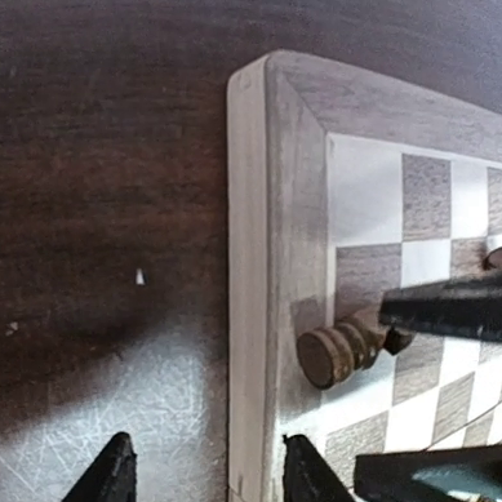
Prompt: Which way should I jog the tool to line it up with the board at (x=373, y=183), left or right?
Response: Right, I think.

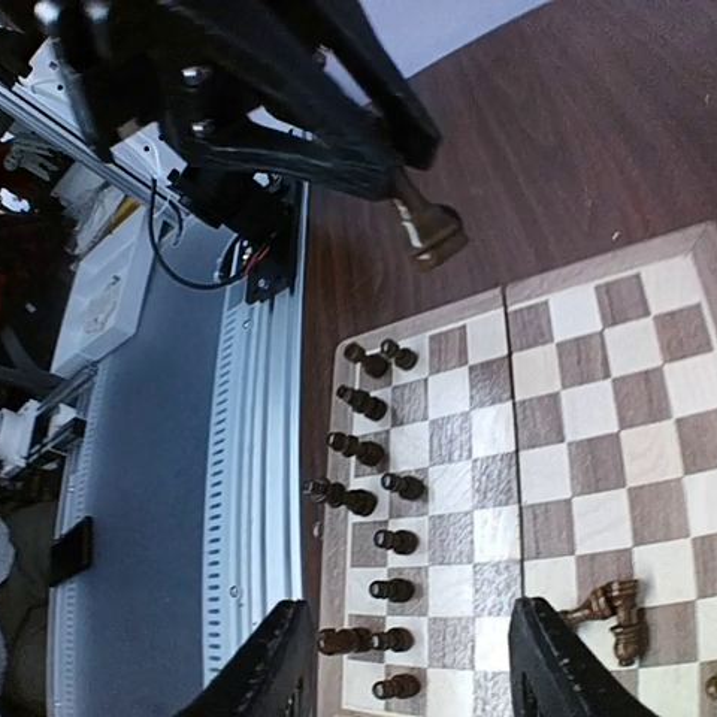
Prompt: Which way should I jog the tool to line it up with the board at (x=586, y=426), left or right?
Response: Right, I think.

